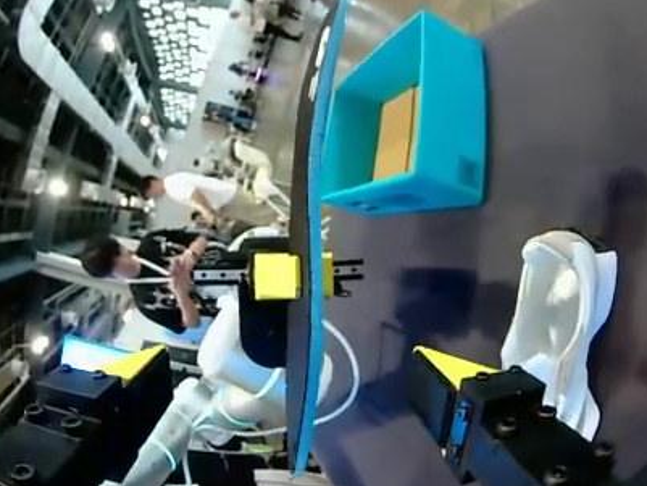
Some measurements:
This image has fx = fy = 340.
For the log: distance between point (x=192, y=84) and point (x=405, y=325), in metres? 7.403 m.
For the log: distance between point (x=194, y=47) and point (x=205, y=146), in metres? 2.225 m.
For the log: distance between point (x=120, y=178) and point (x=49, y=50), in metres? 3.582 m.
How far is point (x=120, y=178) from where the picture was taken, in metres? 6.461 m.
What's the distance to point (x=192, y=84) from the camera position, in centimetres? 638.4 cm.
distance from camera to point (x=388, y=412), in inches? 22.6 in.
